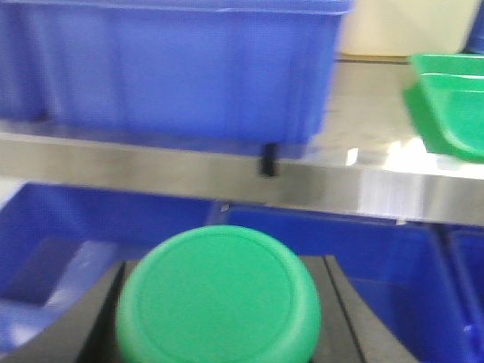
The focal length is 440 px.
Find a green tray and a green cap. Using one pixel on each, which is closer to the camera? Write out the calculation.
Green tray: pixel (463, 101), depth ~ 60.9 cm
Green cap: pixel (219, 308), depth ~ 8.3 cm
Compare the depths: 8.3 < 60.9
Answer: green cap
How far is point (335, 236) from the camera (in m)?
0.89
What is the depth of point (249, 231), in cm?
9.9
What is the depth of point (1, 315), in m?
0.69
